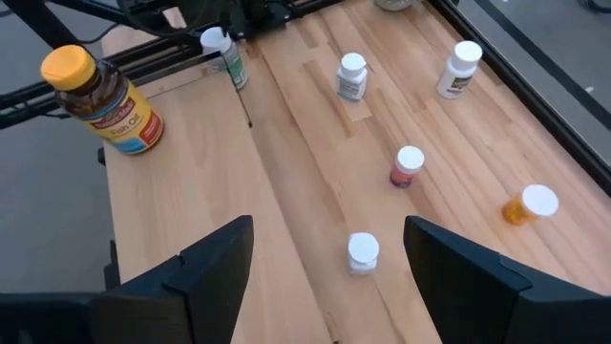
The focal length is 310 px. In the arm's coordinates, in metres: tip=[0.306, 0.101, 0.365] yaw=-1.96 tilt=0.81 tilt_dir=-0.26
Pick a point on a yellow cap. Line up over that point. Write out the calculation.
Yellow cap: pixel (69, 65)
Spot straight below the gripper: (344, 297)
Error right in the picture ≈ -0.255 m
Error up in the picture ≈ 0.195 m
Picture right, in the arm's axes = (cos(yaw), sin(yaw)) = (cos(-1.96), sin(-1.96)) = (-0.379, -0.925)
Picture up, in the arm's axes = (-sin(yaw), cos(yaw)) = (0.925, -0.379)
Move = error right * picture right + error up * picture up = -0.255 * (-0.379, -0.925) + 0.195 * (0.925, -0.379) = (0.277, 0.162) m
New position = tip + move = (0.306, 0.101) + (0.277, 0.162) = (0.583, 0.263) m
Distance to move = sqrt(0.277^2 + 0.162^2) = 0.321 m
Lined up before moving (within 0.02 m)? 0.321 >= 0.02, so no
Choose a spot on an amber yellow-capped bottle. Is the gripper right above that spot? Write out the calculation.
Amber yellow-capped bottle: pixel (98, 96)
Spot straight below the gripper: (344, 297)
Error right in the picture ≈ -0.244 m
Error up in the picture ≈ 0.182 m
Picture right, in the arm's axes = (cos(yaw), sin(yaw)) = (cos(-1.96), sin(-1.96)) = (-0.379, -0.925)
Picture up, in the arm's axes = (-sin(yaw), cos(yaw)) = (0.925, -0.379)
Move = error right * picture right + error up * picture up = -0.244 * (-0.379, -0.925) + 0.182 * (0.925, -0.379) = (0.261, 0.157) m
New position = tip + move = (0.306, 0.101) + (0.261, 0.157) = (0.567, 0.258) m
Distance to move = sqrt(0.261^2 + 0.157^2) = 0.305 m
Lined up (within 0.02 m)? 0.305 >= 0.02, so no
